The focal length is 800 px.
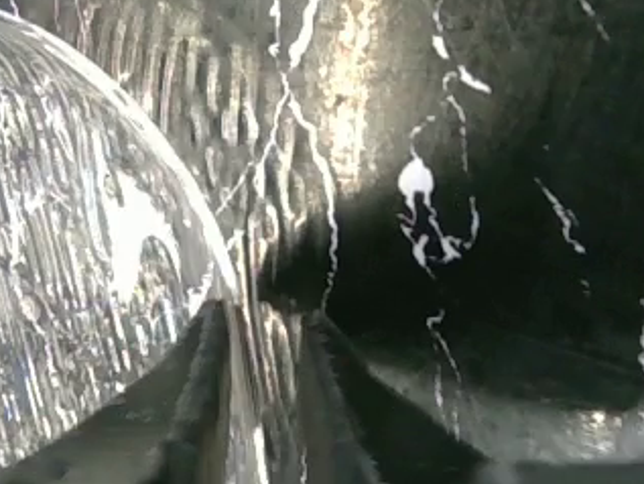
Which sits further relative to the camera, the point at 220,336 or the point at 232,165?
the point at 232,165

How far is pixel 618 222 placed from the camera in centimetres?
12.1

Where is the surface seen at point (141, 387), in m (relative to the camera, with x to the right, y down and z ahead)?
(-0.023, 0.019, 0.101)

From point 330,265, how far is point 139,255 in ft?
0.143

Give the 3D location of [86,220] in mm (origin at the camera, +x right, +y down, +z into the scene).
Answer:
(-50, -5, 167)

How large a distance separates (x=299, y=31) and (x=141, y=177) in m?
0.047

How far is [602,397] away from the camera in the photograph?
0.133m

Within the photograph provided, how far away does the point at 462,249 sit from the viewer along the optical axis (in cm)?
13.4

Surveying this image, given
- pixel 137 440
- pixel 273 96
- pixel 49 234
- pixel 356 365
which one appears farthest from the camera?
pixel 49 234

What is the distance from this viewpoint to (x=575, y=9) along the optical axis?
0.367 ft

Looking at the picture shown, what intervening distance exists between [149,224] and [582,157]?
3.31 inches

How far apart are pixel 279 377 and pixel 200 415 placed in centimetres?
6.9

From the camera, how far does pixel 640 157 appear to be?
116 millimetres

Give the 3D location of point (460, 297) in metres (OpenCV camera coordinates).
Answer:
(0.023, 0.009, 0.137)

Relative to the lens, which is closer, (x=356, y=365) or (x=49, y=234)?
(x=356, y=365)

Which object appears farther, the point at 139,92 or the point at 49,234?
the point at 49,234

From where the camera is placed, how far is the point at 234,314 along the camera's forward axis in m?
0.160

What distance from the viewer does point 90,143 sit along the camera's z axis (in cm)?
15.8

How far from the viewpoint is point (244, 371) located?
164 millimetres

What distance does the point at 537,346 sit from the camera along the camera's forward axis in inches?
5.31

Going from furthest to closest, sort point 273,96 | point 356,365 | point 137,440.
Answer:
1. point 273,96
2. point 356,365
3. point 137,440

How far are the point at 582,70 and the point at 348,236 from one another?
0.158 feet

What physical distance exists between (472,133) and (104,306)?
9.2 cm
